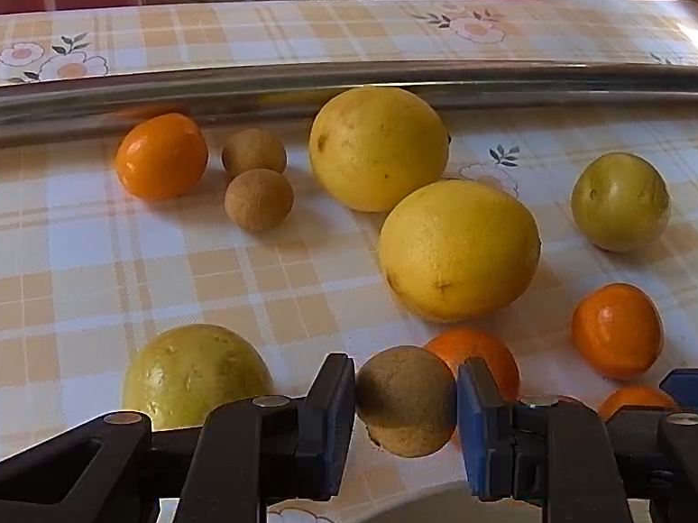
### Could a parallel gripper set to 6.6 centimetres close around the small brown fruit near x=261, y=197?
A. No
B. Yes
B.

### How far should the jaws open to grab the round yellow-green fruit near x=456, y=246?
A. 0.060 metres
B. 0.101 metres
A.

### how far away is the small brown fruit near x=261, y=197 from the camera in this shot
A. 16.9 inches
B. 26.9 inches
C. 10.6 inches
C.

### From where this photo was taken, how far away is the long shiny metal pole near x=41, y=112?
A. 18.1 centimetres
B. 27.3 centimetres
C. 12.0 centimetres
B.

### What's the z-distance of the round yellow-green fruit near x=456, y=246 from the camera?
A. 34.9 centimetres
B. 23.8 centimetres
B.

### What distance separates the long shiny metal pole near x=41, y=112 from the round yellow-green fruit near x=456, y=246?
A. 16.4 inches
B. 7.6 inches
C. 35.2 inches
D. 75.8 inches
B.

